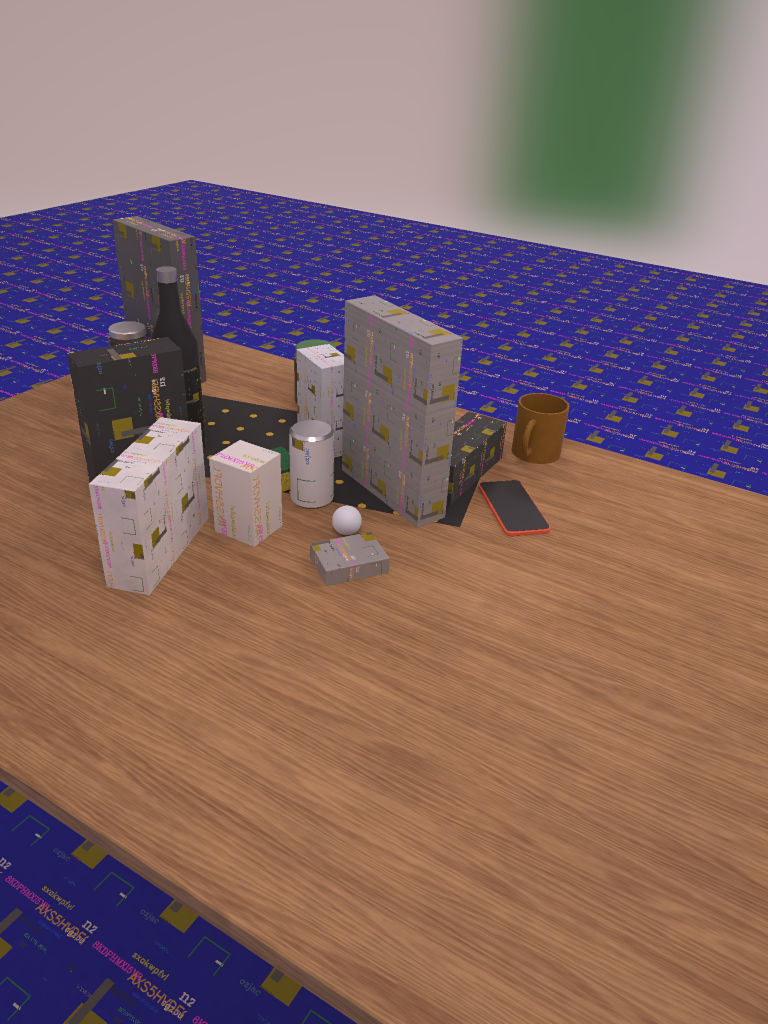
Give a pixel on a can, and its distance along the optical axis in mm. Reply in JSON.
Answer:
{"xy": [311, 463], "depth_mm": 1191}

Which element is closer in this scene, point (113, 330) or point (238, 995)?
point (238, 995)

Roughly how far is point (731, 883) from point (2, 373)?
3423 millimetres

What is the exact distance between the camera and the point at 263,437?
1430 mm

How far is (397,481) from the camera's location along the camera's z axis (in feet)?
3.981

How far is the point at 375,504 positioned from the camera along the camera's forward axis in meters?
1.257

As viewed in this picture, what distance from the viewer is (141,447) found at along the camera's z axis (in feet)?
3.456

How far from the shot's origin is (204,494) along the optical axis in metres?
1.174

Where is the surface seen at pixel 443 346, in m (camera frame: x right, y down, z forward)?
(0.078, -0.218, 1.067)

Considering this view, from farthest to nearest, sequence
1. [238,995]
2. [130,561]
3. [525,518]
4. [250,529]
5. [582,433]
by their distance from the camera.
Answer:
[582,433] → [238,995] → [525,518] → [250,529] → [130,561]

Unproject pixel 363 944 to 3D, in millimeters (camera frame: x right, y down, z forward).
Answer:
(-17, 359, 673)

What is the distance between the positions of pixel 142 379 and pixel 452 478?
1.569 feet

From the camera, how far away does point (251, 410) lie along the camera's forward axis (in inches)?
59.83

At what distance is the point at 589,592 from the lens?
3.585ft

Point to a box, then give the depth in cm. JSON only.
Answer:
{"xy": [150, 504], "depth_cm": 100.8}

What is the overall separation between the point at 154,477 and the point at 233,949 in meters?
0.897

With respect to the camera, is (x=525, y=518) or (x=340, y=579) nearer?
(x=340, y=579)

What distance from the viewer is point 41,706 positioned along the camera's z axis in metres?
0.878

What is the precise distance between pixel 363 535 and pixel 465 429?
0.306m
